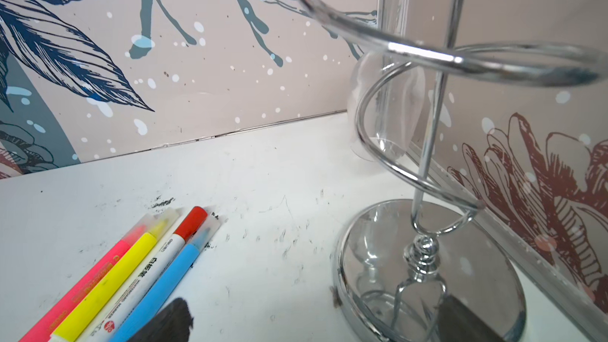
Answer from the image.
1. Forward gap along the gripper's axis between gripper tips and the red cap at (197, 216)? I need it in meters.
0.164 m
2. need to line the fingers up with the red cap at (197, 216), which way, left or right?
left
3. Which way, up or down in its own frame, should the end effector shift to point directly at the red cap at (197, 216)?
down
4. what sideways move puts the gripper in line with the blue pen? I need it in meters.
0.119 m left
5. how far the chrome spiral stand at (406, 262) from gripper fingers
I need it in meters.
0.146 m
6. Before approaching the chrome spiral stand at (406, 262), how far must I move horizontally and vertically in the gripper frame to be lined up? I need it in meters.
0.078 m right / 0.077 m down
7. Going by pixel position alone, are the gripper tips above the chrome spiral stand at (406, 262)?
no
